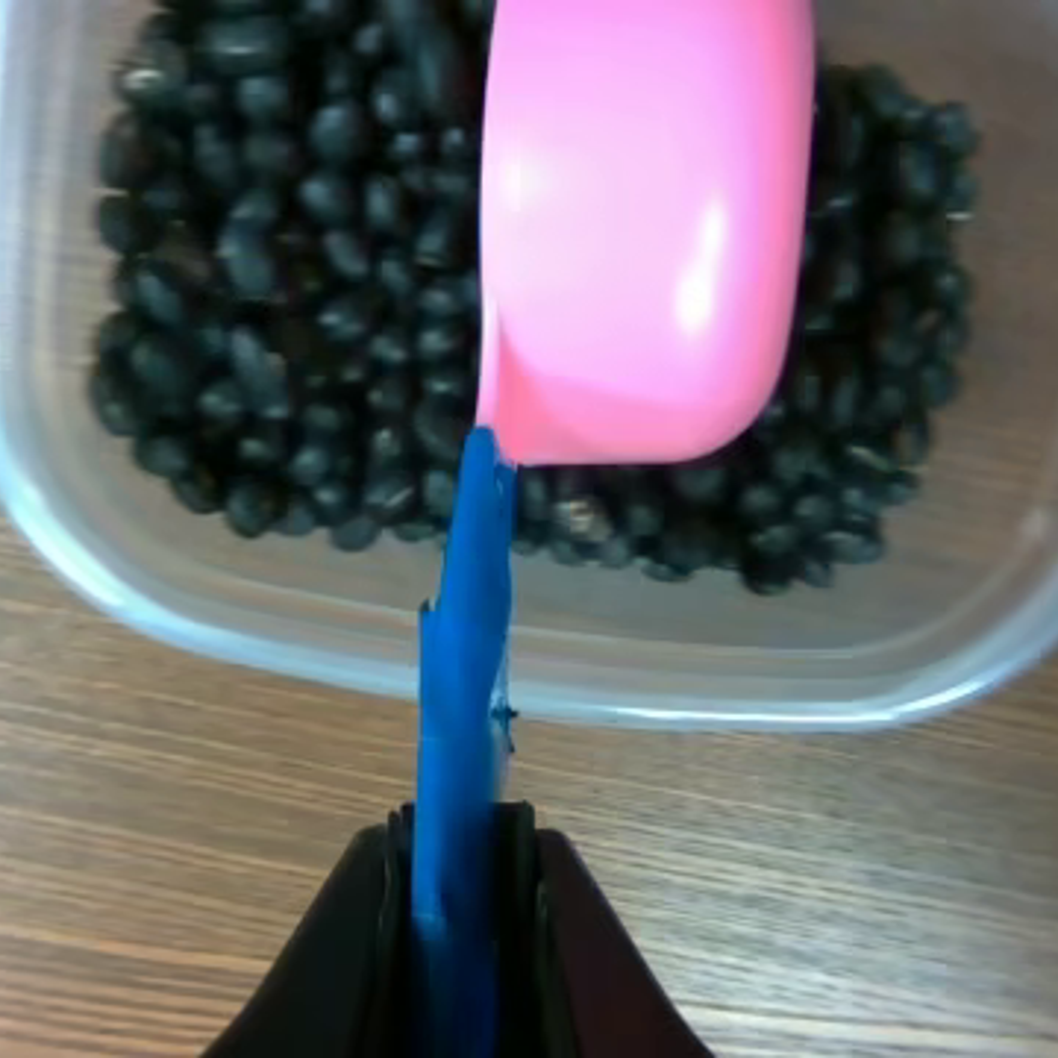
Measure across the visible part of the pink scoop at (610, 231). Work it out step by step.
Physical size ≈ 3.6 cm
Opposite edges: (482, 230), (799, 233)
Apparent size = √((799 - 482)² + (233 - 230)²) = 317 px
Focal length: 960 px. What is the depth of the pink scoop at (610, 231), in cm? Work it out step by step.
Depth = focal length × physical size / apparent size = 960 × 3.6 / 317 = 10.9 cm
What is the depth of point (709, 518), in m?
0.164
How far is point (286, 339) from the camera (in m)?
0.135
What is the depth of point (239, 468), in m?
0.138
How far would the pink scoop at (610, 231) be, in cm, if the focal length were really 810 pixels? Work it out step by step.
Depth = focal length × physical size / apparent size = 810 × 3.6 / 317 = 9.2 cm
